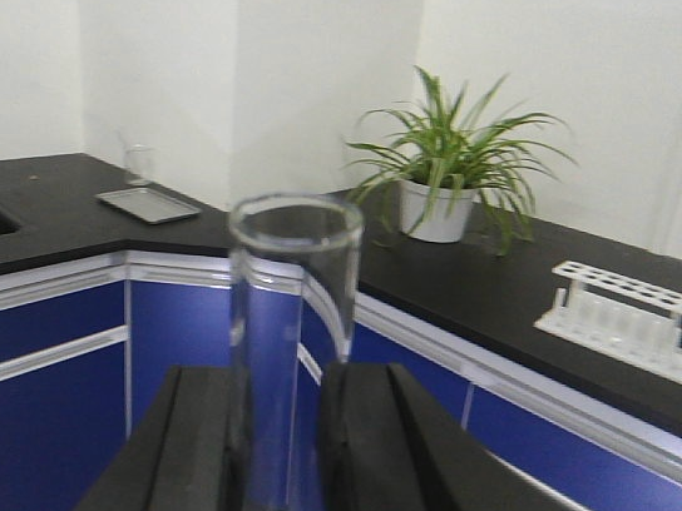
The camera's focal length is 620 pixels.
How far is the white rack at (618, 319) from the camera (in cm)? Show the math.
Physical span ≈ 12.3 cm
Edges: (607, 354), (632, 280)
Span in the image = sqrt((632 - 607)^2 + (354 - 280)^2) = 78 px
Distance from the camera = focal length * physical span / span in the image = 620 * 12.3 / 78 = 97.8 cm
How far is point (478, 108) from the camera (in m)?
1.710
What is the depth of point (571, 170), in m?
1.558
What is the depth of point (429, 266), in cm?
124.0
